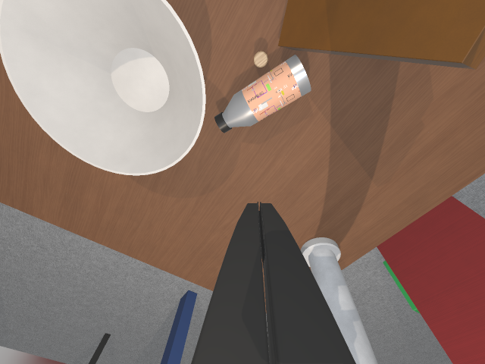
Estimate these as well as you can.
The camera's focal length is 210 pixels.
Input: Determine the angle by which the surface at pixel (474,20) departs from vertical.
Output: 32 degrees
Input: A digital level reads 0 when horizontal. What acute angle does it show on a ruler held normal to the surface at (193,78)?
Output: 39 degrees
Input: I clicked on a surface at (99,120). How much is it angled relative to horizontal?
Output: 49 degrees
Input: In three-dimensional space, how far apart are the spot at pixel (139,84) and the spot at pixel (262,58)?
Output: 19.7 cm
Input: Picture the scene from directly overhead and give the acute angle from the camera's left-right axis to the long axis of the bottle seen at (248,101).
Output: 31 degrees
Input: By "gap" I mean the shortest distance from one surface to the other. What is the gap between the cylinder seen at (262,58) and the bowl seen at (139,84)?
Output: 8.7 cm
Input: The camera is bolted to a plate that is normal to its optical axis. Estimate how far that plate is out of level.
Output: 31 degrees
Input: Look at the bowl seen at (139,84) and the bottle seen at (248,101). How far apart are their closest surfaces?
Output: 4.2 cm
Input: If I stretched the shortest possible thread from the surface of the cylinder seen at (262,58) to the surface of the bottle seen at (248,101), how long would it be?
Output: 0.9 cm
